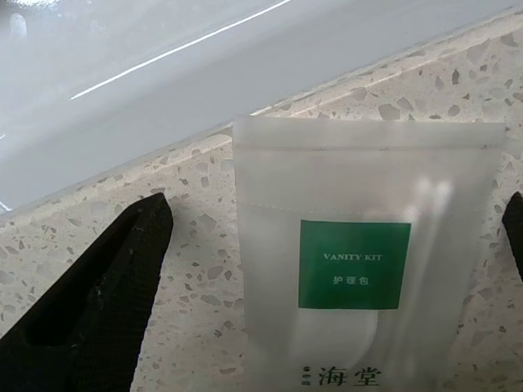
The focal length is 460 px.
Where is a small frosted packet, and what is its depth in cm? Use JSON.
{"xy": [360, 259], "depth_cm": 13.2}
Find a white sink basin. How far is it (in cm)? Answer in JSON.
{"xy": [26, 69], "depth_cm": 24.0}
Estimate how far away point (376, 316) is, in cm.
14.2
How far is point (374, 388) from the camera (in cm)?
15.8
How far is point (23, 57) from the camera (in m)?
0.238
